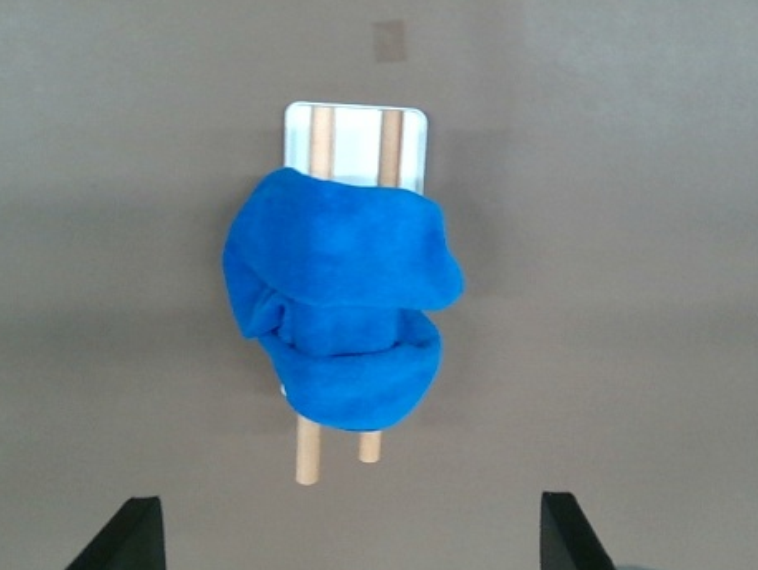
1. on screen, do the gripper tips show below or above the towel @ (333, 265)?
Below
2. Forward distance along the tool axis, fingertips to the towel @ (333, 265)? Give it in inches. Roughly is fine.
Around 8 in
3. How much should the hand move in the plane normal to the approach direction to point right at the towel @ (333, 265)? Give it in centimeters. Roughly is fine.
3 cm left / 4 cm up
